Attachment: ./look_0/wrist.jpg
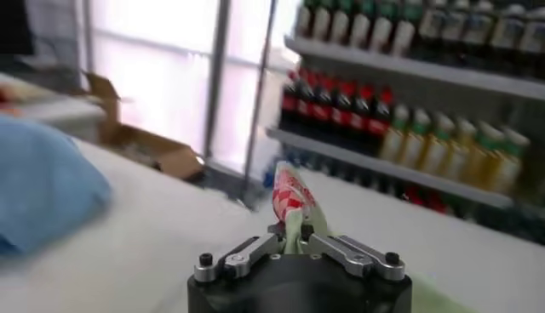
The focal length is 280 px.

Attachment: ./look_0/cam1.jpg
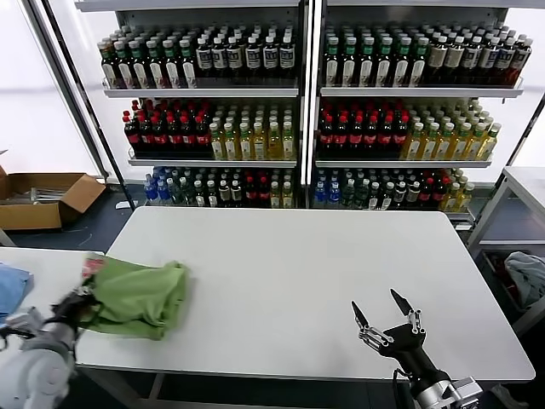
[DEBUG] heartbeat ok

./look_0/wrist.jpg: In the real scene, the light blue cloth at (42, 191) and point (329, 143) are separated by 91.7 cm, point to point.
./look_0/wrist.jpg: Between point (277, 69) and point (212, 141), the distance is 74.8 cm.
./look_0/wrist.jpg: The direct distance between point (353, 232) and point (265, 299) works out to 34.5 cm.
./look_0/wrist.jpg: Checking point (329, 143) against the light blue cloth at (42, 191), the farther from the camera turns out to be point (329, 143).
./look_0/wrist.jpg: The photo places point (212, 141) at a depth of 207.5 cm.
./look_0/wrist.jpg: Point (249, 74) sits 181.3 cm from the camera.
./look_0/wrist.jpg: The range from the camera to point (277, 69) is 163.9 cm.
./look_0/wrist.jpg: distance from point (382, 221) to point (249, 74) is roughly 150.8 cm
